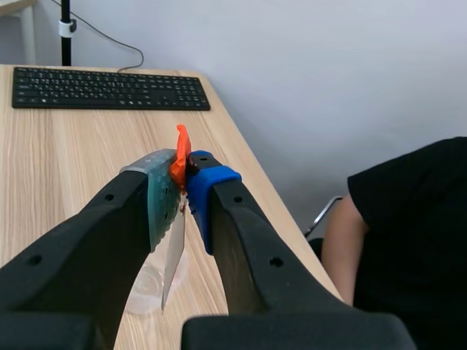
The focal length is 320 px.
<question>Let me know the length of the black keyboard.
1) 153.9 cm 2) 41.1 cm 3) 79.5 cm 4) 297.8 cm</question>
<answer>2</answer>
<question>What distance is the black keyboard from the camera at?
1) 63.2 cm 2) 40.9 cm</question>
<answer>1</answer>
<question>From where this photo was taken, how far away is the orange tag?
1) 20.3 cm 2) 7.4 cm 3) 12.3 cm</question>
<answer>3</answer>
